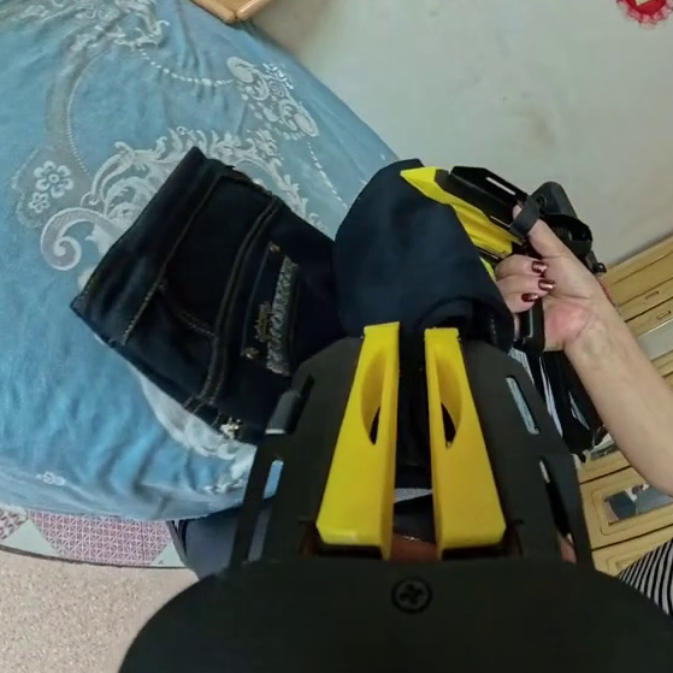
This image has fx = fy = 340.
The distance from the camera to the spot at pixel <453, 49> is 86.1 cm.
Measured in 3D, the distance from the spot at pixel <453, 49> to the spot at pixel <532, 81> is 34.2 cm.
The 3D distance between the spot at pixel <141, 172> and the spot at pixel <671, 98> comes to 195.0 cm.
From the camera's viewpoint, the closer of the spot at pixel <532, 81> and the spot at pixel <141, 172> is the spot at pixel <141, 172>.
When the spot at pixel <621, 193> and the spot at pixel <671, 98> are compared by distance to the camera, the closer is the spot at pixel <671, 98>.
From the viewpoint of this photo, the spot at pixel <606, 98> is 88.5 cm away.
